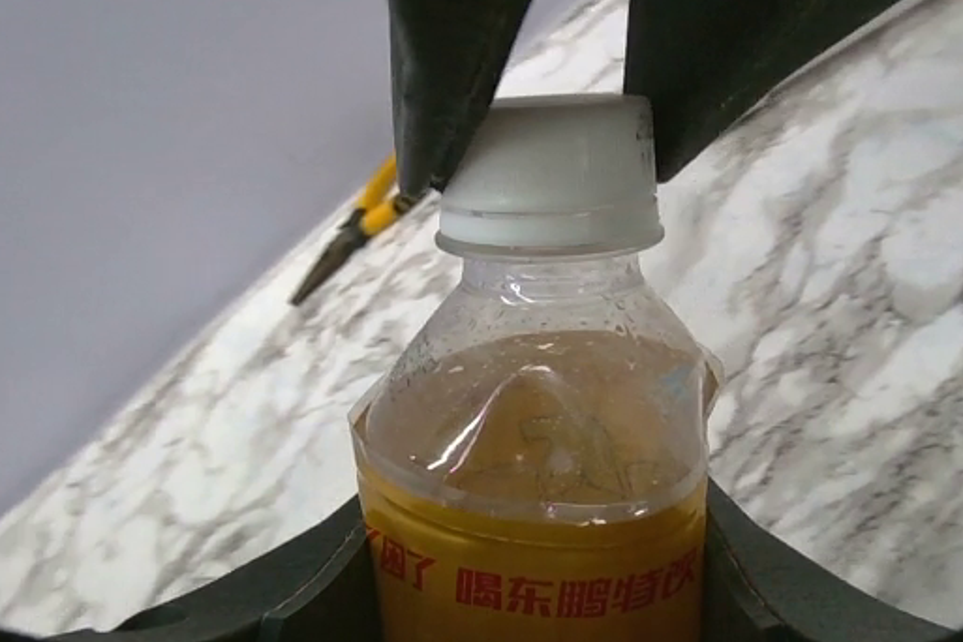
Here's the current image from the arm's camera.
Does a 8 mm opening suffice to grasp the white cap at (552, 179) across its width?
no
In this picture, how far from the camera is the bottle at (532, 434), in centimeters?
~9.3 cm
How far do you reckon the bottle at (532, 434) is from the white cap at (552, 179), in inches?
~1.2 in
